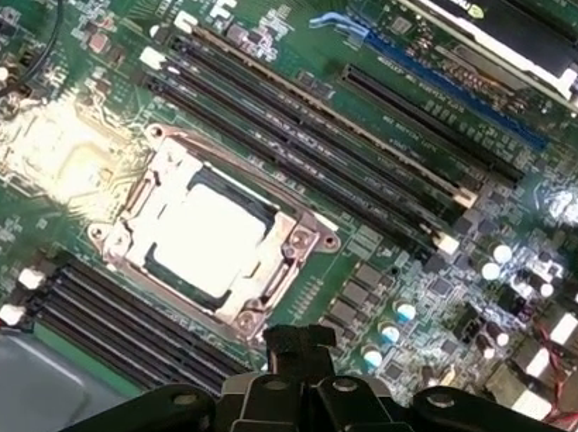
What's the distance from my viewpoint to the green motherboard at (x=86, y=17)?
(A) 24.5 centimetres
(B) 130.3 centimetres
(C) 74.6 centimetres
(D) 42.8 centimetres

A

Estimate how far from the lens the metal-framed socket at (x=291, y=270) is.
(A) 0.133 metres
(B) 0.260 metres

B

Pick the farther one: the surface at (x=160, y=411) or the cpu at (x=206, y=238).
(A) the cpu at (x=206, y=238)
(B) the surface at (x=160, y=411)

A

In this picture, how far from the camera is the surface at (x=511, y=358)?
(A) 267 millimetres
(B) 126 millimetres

A

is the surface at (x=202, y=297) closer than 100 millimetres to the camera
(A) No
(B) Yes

A

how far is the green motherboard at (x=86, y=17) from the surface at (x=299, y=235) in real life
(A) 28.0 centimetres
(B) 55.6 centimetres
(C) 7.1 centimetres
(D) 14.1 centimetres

D

